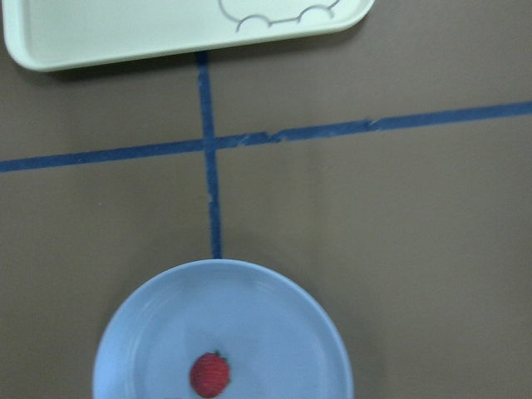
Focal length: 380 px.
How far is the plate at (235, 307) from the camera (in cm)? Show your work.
Real span: about 17.6 cm
Edge pixels: (105, 329), (336, 329)
Apparent span = 336 - 105 = 231 px
Distance = focal length * real span / apparent span = 380 * 17.6 / 231 = 29.0 cm
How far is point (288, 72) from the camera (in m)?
0.310
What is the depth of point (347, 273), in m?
0.306
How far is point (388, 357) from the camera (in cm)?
30.2
